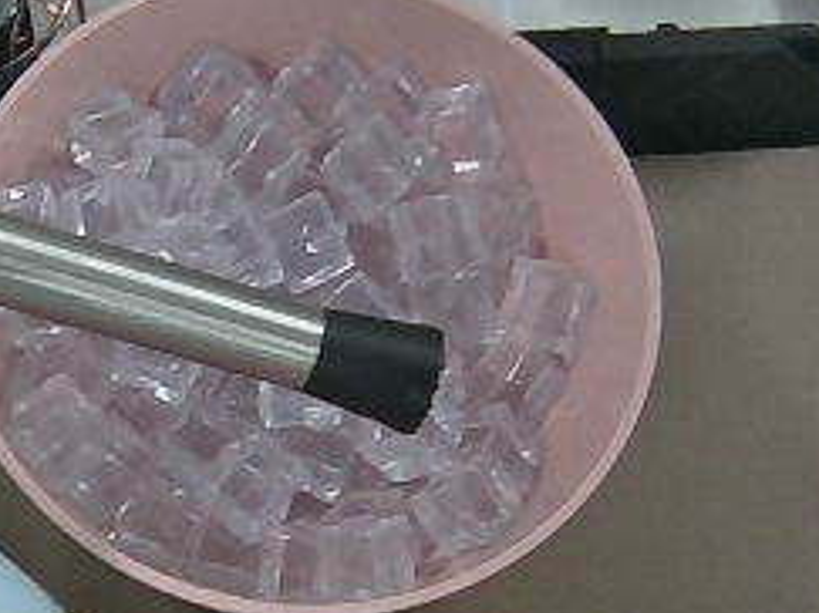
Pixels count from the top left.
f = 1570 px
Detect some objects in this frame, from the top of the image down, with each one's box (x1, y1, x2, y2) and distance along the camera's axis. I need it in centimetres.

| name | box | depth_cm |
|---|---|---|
| clear ice cube | [155, 44, 266, 141] | 48.0 |
| clear ice cube | [67, 88, 165, 175] | 47.4 |
| clear ice cube | [317, 115, 421, 222] | 48.0 |

